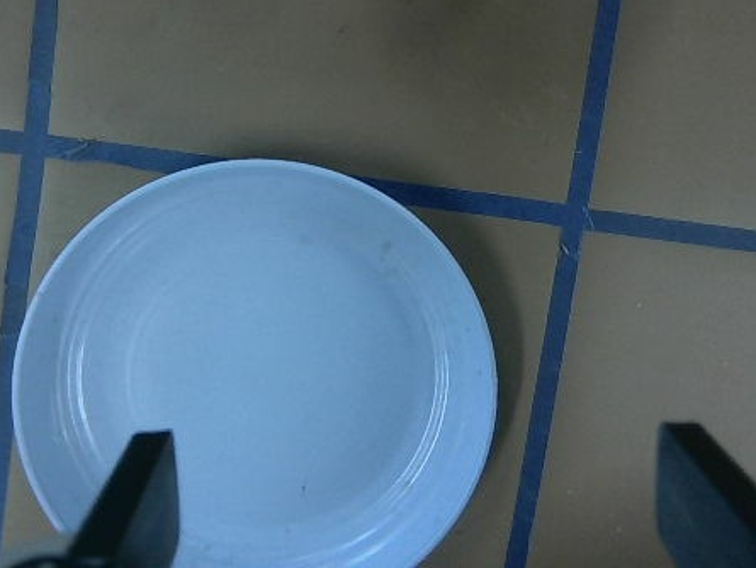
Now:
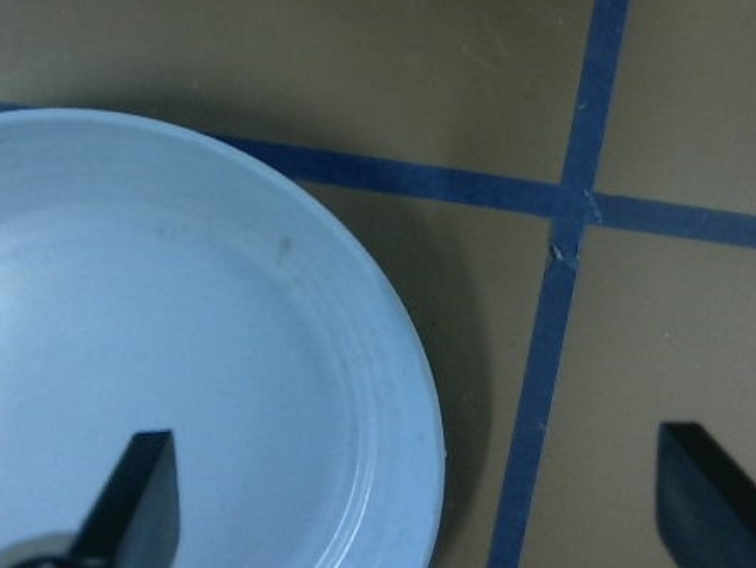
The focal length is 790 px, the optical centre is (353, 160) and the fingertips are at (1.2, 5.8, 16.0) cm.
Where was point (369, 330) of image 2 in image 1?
[444, 303]
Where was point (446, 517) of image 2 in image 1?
[496, 429]
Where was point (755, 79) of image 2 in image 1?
[692, 132]
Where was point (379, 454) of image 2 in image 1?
[450, 386]
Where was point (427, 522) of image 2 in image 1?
[484, 433]
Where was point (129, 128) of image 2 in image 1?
[291, 171]
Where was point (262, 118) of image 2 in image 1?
[369, 162]
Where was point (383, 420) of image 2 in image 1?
[452, 363]
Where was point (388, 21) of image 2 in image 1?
[451, 97]
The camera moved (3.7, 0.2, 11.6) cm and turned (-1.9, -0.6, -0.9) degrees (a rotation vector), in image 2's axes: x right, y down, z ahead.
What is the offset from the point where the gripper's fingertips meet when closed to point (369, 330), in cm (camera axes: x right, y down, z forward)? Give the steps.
Match in image 1: (444, 303)
Lens distortion: small
Corrected for the turn = (444, 303) rotated by (1.9, 0.6, 0.9) degrees = (450, 278)
Parallax in x = 450 - 369 = 81 px
Pixels from centre = 450 - 353 = 97 px
Depth = (focal length · move right - pixels from centre · move ahead) / parallax = (790 · 3.7 - 97 · 11.6) / 81 = (2923 - 1125.2) / 81 = 1797.8 / 81 = 22.2 cm
Right of the camera = (x - centre x) · depth / focal length = (369 - 353) · 22.2 / 790 = 0.4 cm
Down from the camera = (y - centre y) · depth / focal length = (330 - 160) · 22.2 / 790 = 4.8 cm
From the fingertips = (right, down, depth) - fingertips = (0.4, 4.8, 22.2) - (1.2, 5.8, 16.0) = (-0.8, -1.0, 6.2) cm
Between the fingers? no
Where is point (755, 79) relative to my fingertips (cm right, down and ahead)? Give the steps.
Match in image 1: (692, 132)
Lens distortion: small
Corrected for the turn = (692, 132) rotated by (1.9, 0.6, 0.9) degrees = (703, 111)
Parallax in x = 703 - 755 = -52 px
Pixels from centre = 703 - 353 = 350 px
Depth = (focal length · move right - pixels from centre · move ahead) / parallax = (790 · 3.7 - 350 · 11.6) / (-52) = (2923 - 4060) / (-52) = -1137 / (-52) = 21.9 cm
Right of the camera = (x - centre x) · depth / focal length = (755 - 353) · 21.9 / 790 = 11.1 cm
Down from the camera = (y - centre y) · depth / focal length = (79 - 160) · 21.9 / 790 = -2.2 cm
From the fingertips = (right, down, depth) - fingertips = (11.1, -2.2, 21.9) - (1.2, 5.8, 16.0) = (9.9, -8.0, 5.9) cm
Between the fingers? no
